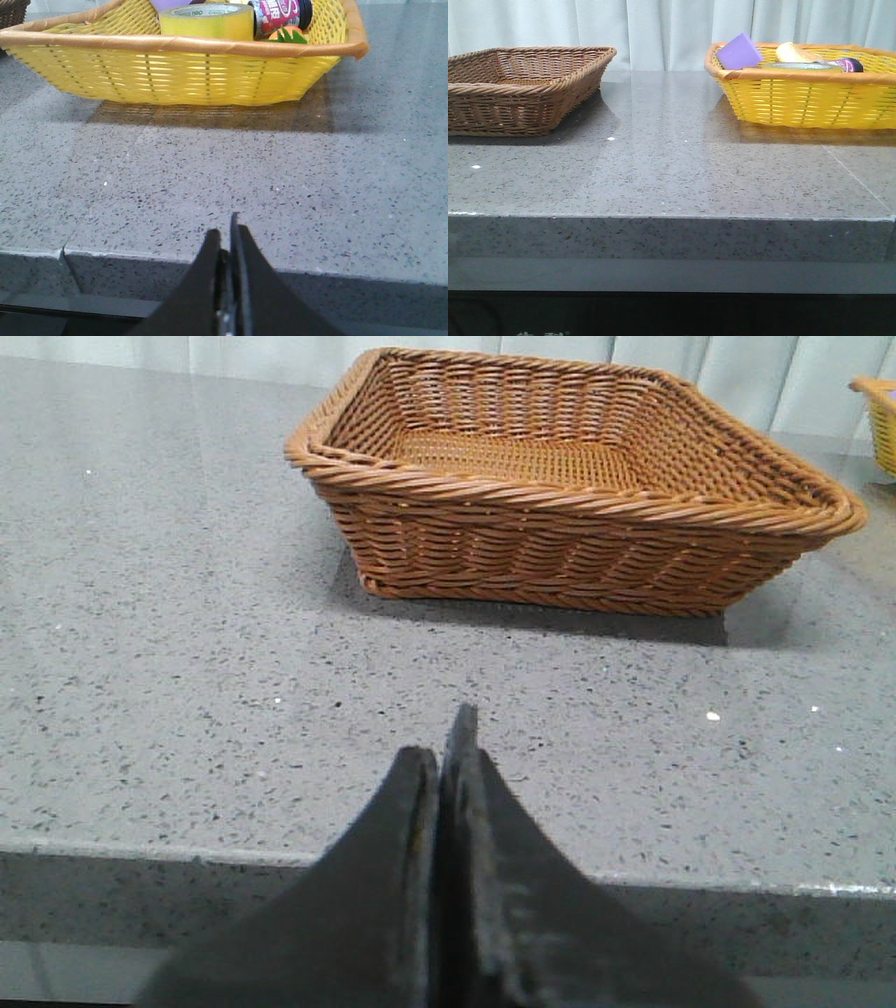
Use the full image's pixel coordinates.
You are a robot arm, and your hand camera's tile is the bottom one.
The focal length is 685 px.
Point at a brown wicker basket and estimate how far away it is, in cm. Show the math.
Location: (560, 491)
Endpoints: (293, 466), (859, 500)
Apparent size = √((859 - 293)² + (500 - 466)²) = 567 px
Actual size ≈ 23.0 cm
Depth = focal length · actual size / apparent size = 685 · 23.0 / 567 = 27.8 cm
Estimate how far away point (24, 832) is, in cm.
18.2
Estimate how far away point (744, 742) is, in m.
0.245
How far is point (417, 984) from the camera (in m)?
0.063
